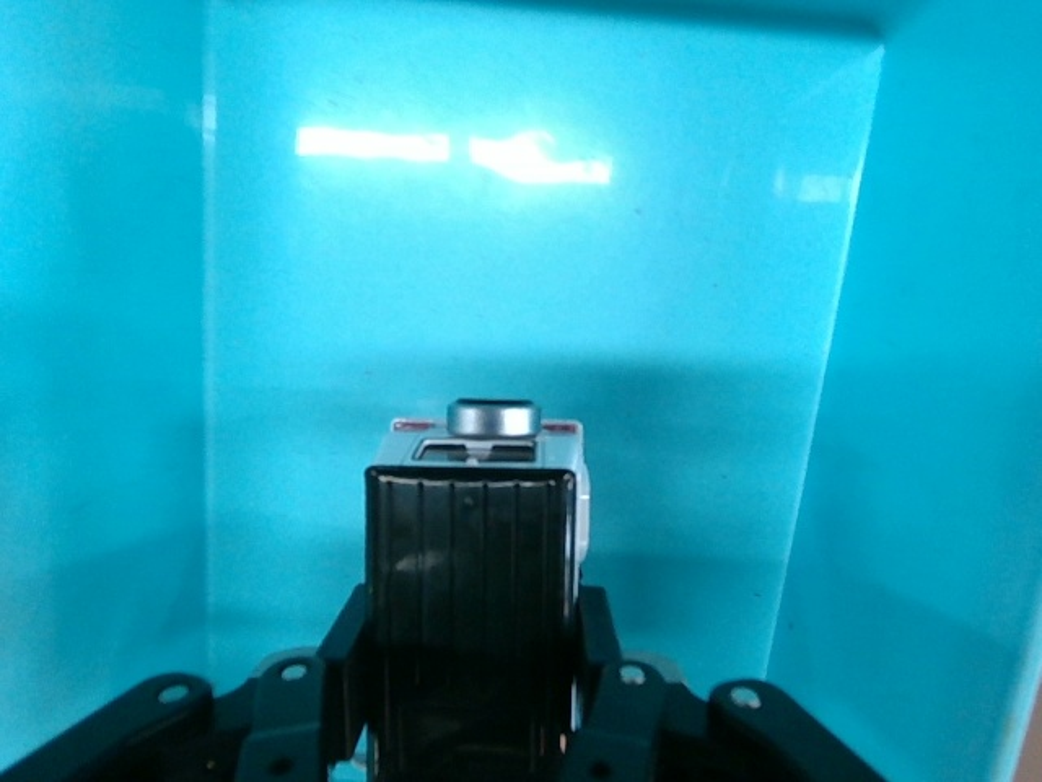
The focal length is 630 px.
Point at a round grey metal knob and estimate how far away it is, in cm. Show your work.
Location: (472, 416)
Endpoints: (448, 418), (539, 418)
Span in the image = 539 − 448 = 91 px
Real span ≈ 2.0 cm
Distance from the camera = focal length × real span / span in the image = 630 × 2.0 / 91 = 13.8 cm
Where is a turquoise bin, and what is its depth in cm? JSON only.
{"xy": [733, 232], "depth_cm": 21.1}
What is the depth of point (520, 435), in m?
0.137
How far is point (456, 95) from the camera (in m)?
0.203
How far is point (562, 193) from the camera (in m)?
0.208
